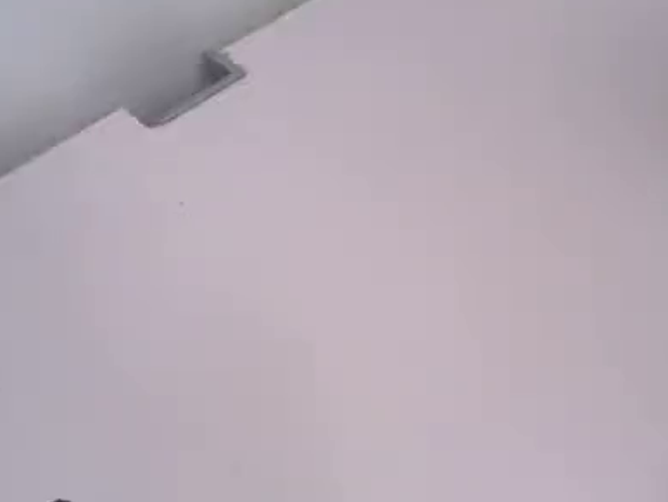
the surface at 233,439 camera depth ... 0.27 m
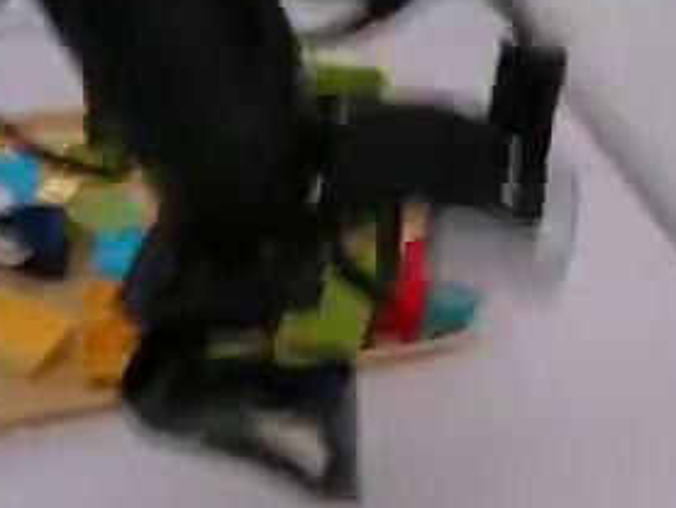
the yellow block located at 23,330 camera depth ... 0.53 m
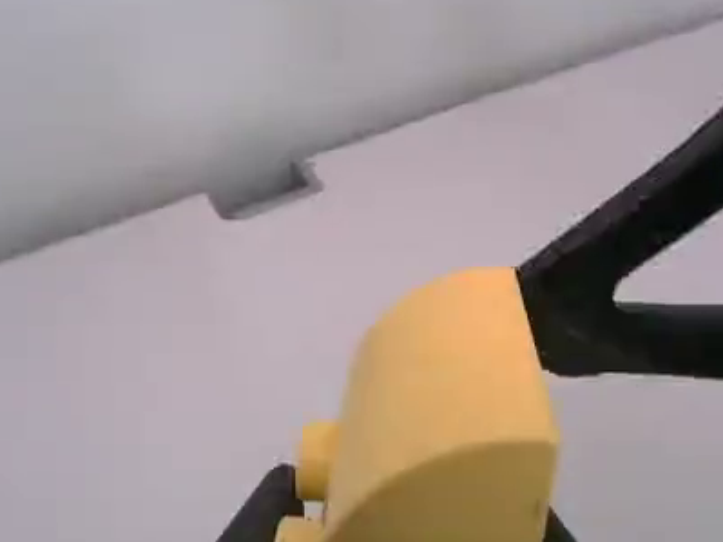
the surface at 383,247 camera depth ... 0.42 m
